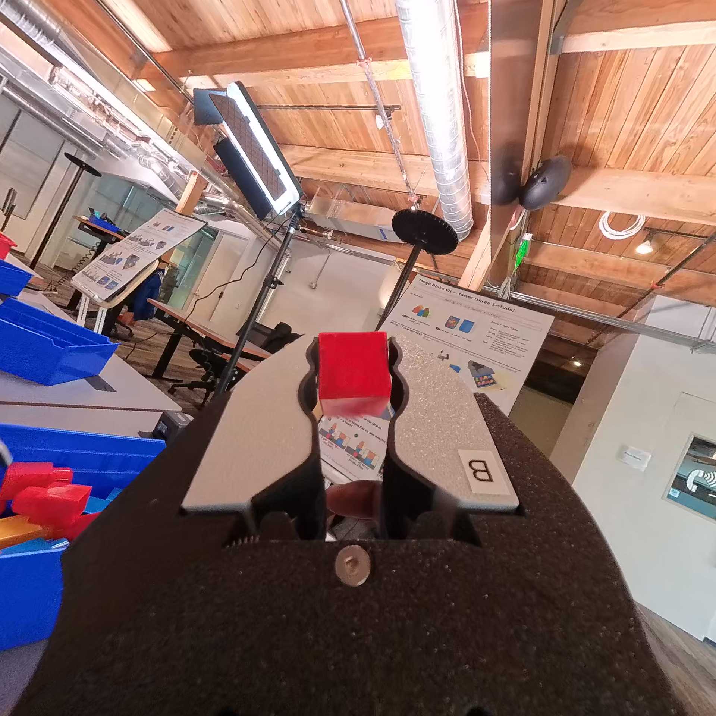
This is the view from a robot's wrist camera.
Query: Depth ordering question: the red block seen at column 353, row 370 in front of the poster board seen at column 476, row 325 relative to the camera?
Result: Yes
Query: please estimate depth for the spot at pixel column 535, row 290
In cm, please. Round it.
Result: Around 486 centimeters.
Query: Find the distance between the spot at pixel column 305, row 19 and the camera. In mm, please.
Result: I'd say 2494 millimeters.
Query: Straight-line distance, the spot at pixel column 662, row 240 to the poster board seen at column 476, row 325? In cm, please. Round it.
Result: I'd say 383 centimeters.
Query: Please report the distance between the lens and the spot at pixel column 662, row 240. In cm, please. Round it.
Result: Somewhere near 297 centimeters.
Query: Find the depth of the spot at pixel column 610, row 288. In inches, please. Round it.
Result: Looks like 161 inches.
